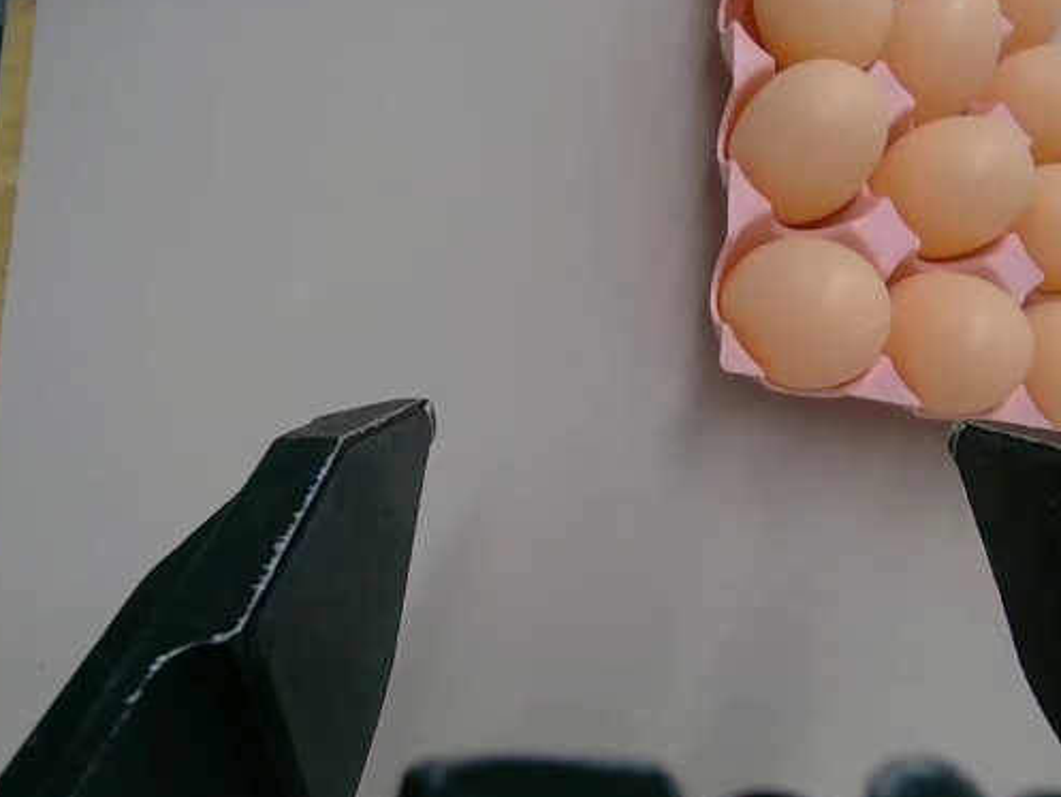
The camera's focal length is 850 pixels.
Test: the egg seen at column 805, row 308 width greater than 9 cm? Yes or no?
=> no
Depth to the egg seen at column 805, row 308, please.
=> Estimated at 0.201 m.
